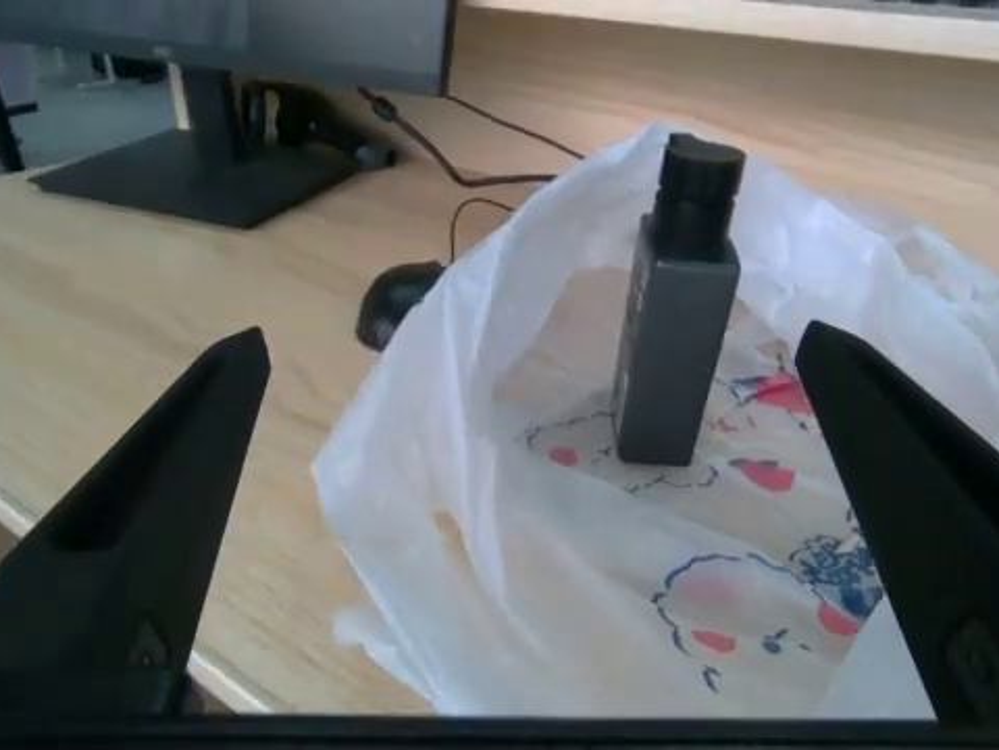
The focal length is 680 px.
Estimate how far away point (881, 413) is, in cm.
9.7
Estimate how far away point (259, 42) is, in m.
0.528
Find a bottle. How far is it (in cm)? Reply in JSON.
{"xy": [677, 313], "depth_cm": 26.7}
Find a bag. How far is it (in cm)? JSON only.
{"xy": [492, 544], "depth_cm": 21.3}
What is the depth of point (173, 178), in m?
0.612
